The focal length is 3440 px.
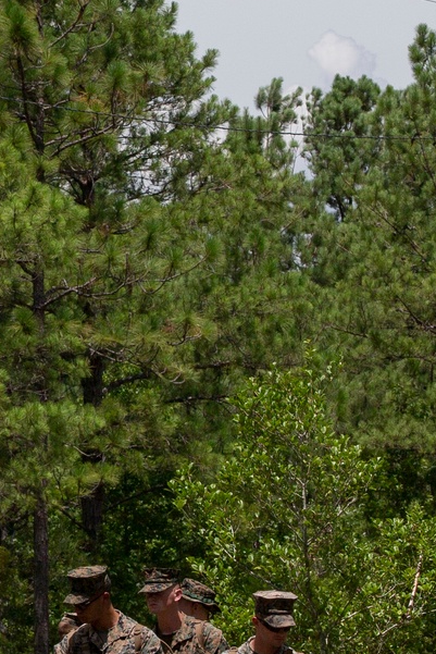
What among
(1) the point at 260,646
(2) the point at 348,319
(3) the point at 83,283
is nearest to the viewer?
(1) the point at 260,646

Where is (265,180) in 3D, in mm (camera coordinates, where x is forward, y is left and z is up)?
(56167, -778, 2391)

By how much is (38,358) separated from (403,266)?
1205 cm

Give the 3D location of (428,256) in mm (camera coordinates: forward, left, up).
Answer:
(59573, -3636, 1219)

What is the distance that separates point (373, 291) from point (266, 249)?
15.4 feet

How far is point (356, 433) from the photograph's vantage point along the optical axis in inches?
2227

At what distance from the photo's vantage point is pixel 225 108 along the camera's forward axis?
57.7 metres

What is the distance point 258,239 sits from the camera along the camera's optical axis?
2148 inches

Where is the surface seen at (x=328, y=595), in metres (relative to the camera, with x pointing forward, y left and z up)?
(25.02, -0.80, -1.95)

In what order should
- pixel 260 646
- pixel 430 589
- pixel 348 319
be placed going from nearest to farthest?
pixel 260 646 → pixel 430 589 → pixel 348 319

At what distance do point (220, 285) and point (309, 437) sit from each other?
26.5 meters

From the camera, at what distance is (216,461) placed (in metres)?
49.1

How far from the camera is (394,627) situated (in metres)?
25.2

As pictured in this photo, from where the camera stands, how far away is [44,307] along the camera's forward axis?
48.5 meters

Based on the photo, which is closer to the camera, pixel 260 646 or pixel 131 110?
pixel 260 646

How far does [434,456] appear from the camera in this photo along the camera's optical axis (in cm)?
5812

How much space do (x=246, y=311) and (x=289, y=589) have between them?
27563 mm

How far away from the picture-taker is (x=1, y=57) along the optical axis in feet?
161

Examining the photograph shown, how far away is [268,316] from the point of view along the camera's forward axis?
53.0 metres

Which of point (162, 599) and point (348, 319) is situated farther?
point (348, 319)

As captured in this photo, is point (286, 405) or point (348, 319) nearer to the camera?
point (286, 405)

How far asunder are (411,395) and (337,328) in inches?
69.9

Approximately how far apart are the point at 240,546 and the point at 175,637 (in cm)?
582
